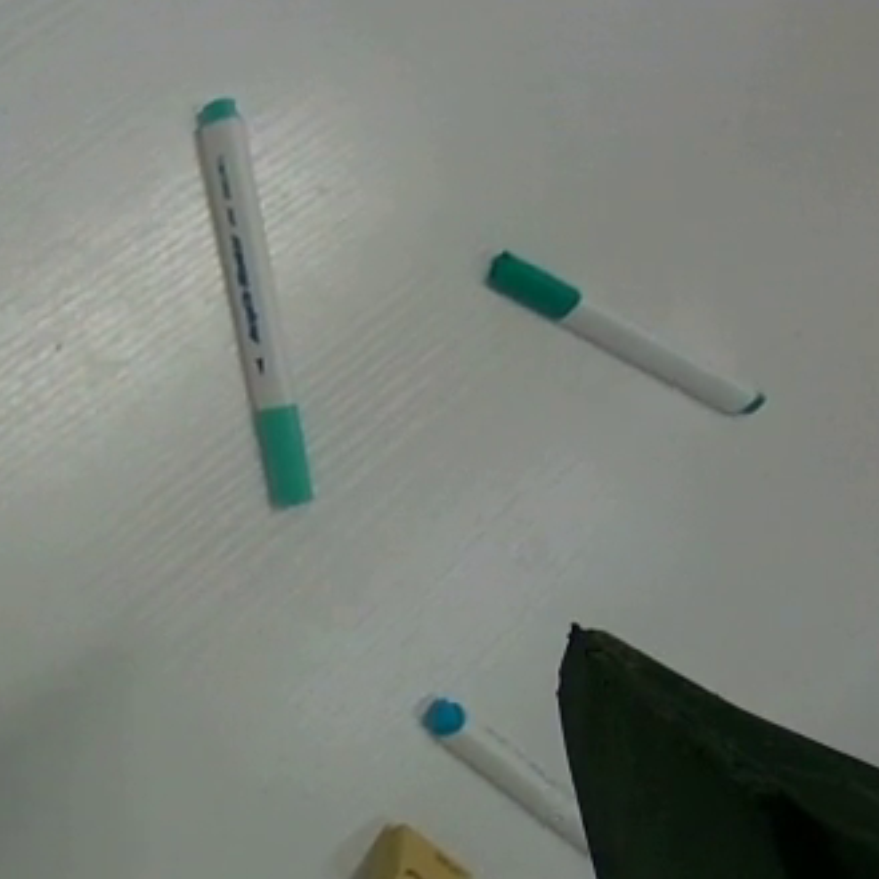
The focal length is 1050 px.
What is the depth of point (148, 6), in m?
0.306
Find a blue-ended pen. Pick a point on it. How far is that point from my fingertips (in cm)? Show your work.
Where the fingertips would meet: pixel (250, 652), depth ~ 14.9 cm
Blue-ended pen: pixel (225, 161), depth ~ 31.2 cm
Forward = object depth - fingertip depth = 31.2 - 14.9 = 16.3 cm
Right of the fingertips ~ -1.5 cm
Down from the fingertips ~ -12.6 cm
Distance = sqrt(forward**2 + right**2 + down**2) = sqrt(16.3**2 + (-1.5)**2 + (-12.6)**2) = 20.7 cm
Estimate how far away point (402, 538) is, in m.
0.343
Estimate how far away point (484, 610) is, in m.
0.355
